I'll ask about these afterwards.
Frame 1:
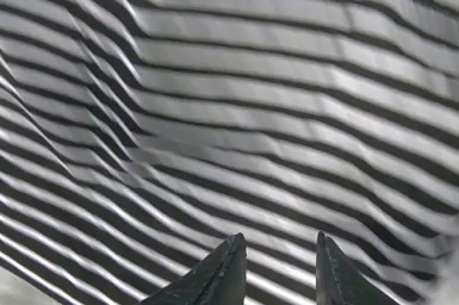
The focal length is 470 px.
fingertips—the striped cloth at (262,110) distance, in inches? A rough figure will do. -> 2 inches
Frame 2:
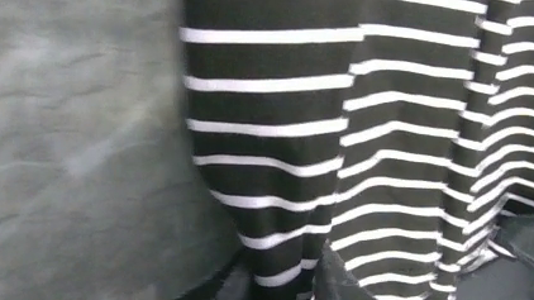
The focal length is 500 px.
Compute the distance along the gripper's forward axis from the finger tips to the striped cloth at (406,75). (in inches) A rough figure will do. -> 2 inches
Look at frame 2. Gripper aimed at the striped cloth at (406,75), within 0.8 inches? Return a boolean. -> false
